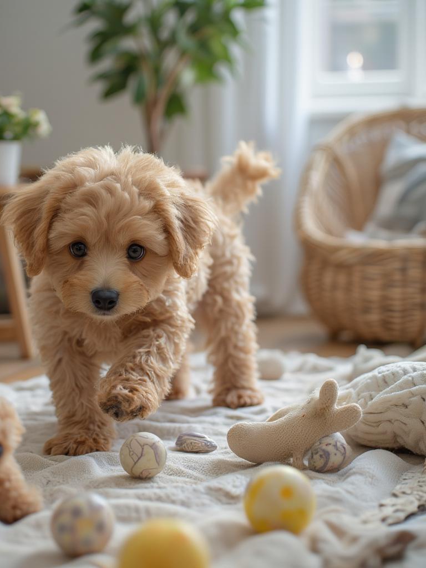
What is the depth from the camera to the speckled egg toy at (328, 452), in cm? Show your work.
Edges: (305, 458), (351, 457)
Real size across the view ≈ 10.7 cm
Apparent size = √((351 − 305)² + (458 − 457)²) = 46 px
Focal length ≈ 700 px
Depth = focal length × real size ÷ apparent size = 700 × 10.7 ÷ 46 = 162.8 cm
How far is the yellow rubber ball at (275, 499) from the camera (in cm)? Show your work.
Edges: (243, 499), (315, 499)
Real size across the view ≈ 12.9 cm
Apparent size = 315 − 243 = 72 px
Depth = focal length × real size ÷ apparent size = 700 × 12.9 ÷ 72 = 125.4 cm
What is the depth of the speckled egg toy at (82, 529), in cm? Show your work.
Edges: (50, 525), (114, 525)
Real size across the view ≈ 11.2 cm
Apparent size = 114 − 50 = 64 px
Depth = focal length × real size ÷ apparent size = 700 × 11.2 ÷ 64 = 122.5 cm
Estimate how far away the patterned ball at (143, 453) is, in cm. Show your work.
Edges: (143, 432), (143, 479)
Real size across the view ≈ 11.1 cm
Apparent size = 479 − 432 = 47 px
Depth = focal length × real size ÷ apparent size = 700 × 11.1 ÷ 47 = 165.3 cm
